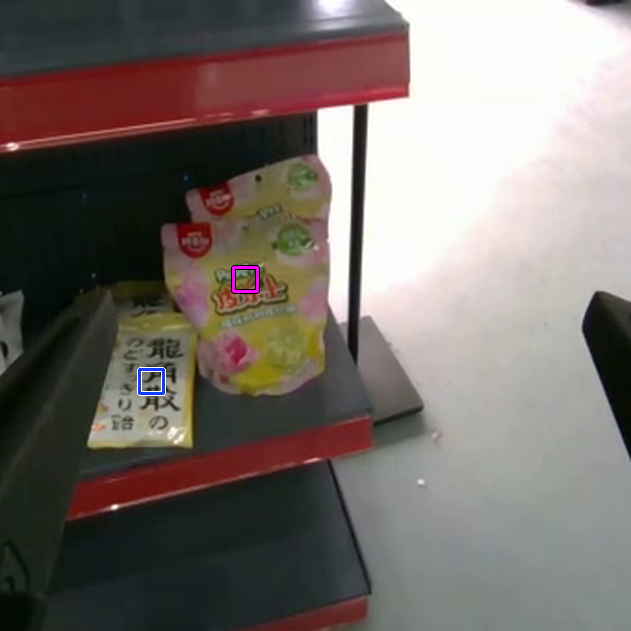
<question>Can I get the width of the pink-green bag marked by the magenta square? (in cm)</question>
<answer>~15.5 cm.</answer>
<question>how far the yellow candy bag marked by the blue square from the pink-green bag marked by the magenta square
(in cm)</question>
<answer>~17.8 cm.</answer>
